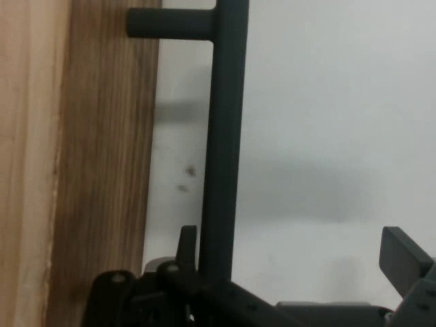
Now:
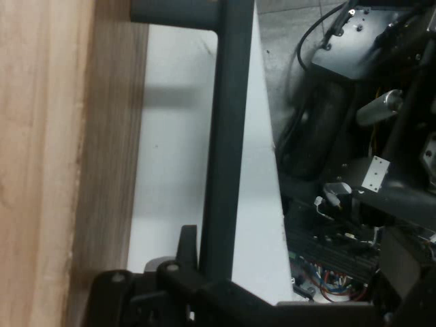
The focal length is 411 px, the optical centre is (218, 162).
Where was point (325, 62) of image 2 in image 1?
out of view
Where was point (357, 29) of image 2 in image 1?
out of view
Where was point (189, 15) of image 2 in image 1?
moved
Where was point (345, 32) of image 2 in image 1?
out of view
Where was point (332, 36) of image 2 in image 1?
out of view
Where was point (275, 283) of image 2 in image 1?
out of view
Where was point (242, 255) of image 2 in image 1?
out of view
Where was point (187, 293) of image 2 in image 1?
on the gripper
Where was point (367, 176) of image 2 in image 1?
out of view
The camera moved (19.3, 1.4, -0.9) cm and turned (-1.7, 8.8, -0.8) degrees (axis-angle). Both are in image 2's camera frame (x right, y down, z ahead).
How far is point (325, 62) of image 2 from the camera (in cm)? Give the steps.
In image 1: out of view, so can't triangulate
Depth ≈ 71.3 cm
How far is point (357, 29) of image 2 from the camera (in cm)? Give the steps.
In image 1: out of view, so can't triangulate
Depth ≈ 71.3 cm
